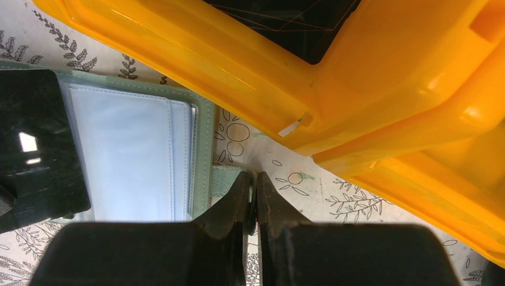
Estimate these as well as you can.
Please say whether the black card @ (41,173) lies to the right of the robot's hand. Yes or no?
No.
